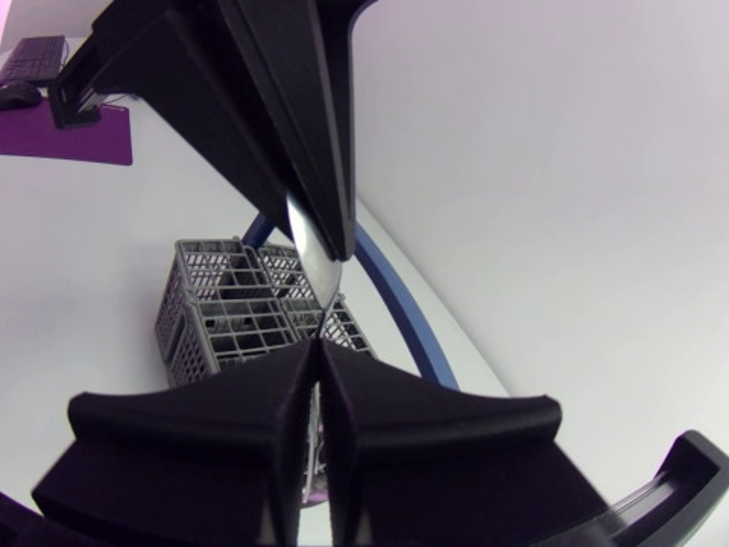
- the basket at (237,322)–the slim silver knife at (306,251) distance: 17.1 centimetres
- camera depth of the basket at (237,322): 23.7 centimetres
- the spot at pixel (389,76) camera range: 81.6 centimetres
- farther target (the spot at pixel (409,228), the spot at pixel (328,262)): the spot at pixel (409,228)
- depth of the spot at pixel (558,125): 56.1 centimetres
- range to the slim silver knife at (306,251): 8.9 centimetres
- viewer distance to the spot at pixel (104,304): 28.0 centimetres
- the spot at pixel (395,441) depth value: 4.0 centimetres
